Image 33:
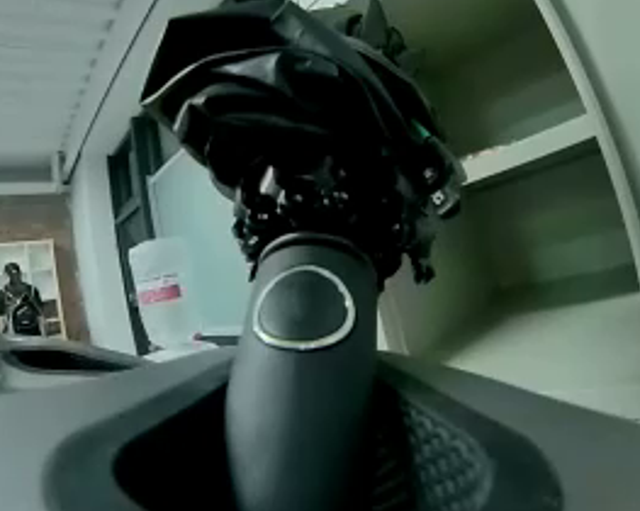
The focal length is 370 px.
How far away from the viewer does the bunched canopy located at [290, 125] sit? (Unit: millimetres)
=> roughly 100mm
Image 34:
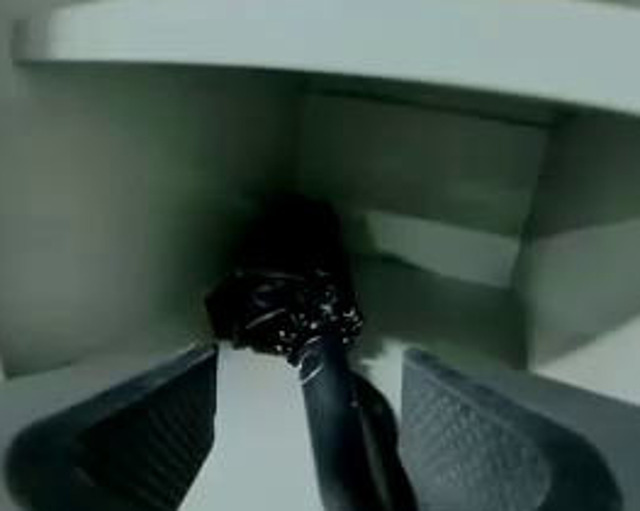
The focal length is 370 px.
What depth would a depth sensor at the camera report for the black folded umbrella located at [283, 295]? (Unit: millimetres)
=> roughly 240mm
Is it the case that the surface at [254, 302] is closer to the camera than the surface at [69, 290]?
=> no
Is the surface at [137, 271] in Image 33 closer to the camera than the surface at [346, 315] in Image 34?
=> no
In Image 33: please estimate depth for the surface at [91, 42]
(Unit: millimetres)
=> roughly 2090mm
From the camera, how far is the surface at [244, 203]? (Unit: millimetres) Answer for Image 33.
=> roughly 109mm
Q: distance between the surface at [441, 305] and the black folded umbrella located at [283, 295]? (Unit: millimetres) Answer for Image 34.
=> roughly 207mm
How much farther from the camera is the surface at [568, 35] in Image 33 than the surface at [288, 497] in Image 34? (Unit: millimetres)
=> 31mm
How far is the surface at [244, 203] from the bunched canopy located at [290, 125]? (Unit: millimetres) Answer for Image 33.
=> roughly 27mm
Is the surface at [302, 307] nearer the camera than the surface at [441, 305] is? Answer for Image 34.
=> yes
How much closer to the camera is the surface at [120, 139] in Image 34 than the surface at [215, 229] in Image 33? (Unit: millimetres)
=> 1933mm
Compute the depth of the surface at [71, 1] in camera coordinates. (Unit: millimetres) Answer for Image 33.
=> roughly 1647mm
